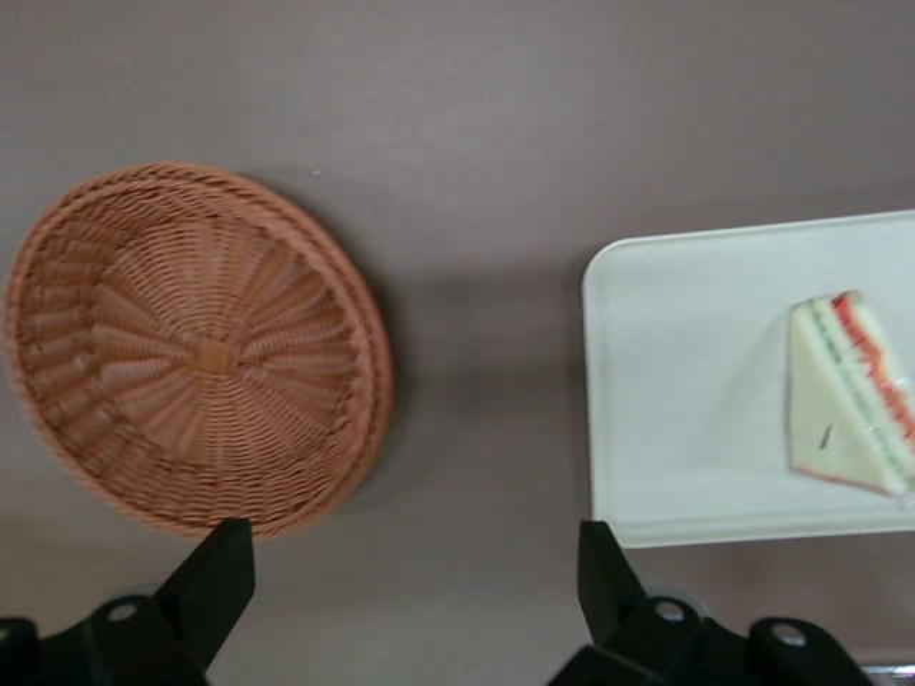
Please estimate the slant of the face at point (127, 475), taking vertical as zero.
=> 33 deg
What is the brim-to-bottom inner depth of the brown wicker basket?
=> 4.6 centimetres
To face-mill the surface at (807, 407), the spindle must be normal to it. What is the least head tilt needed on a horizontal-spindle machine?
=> 23 deg
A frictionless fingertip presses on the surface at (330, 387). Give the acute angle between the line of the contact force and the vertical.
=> 3 deg
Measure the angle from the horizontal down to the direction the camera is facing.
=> 74 deg
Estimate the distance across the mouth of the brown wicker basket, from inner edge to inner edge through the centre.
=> 27.0 centimetres
